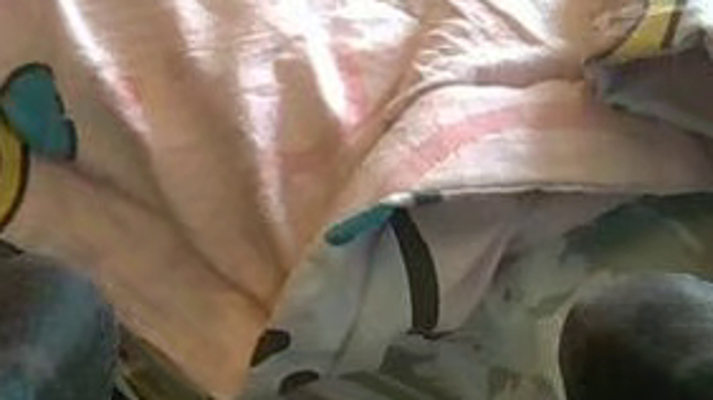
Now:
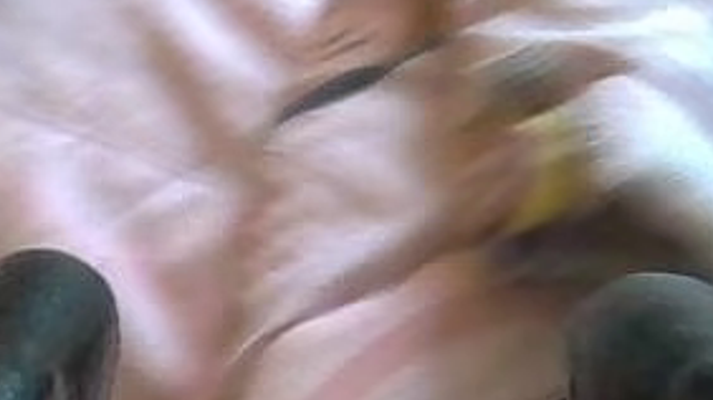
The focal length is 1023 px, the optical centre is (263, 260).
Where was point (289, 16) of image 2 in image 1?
out of view
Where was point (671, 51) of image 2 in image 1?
out of view
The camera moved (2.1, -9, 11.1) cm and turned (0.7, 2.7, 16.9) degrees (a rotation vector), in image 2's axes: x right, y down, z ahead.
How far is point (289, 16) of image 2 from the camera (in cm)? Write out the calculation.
In image 1: out of view, so can't triangulate
Depth by eye ≈ 39.9 cm
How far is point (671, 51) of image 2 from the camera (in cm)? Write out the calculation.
In image 1: out of view, so can't triangulate
Depth by eye ≈ 26.5 cm
